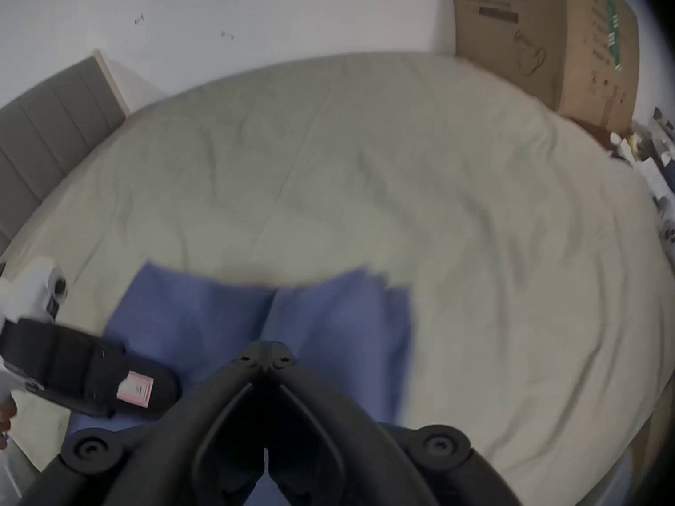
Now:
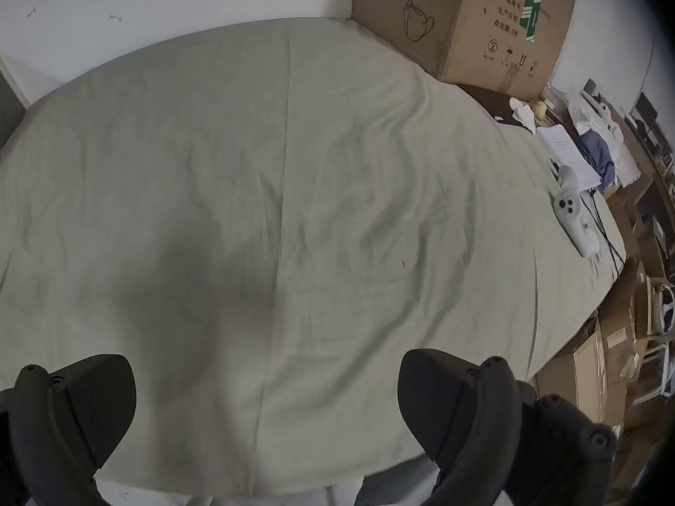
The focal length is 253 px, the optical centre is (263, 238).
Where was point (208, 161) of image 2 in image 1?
[386, 164]
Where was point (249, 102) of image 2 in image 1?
[406, 115]
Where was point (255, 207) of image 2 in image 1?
[459, 217]
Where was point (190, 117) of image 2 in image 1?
[345, 123]
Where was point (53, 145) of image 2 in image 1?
[166, 140]
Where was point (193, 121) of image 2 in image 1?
[349, 126]
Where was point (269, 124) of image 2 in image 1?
[438, 137]
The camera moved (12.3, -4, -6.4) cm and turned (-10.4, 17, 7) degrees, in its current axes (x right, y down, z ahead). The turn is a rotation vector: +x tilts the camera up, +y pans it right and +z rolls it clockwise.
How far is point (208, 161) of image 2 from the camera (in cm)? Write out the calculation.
Same point in image 1: (386, 164)
Lens distortion: too large to triangulate
Depth by eye ≈ 33.4 cm
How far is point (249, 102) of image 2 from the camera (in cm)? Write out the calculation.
Same point in image 1: (406, 115)
Lens distortion: too large to triangulate
Depth by eye ≈ 40.3 cm
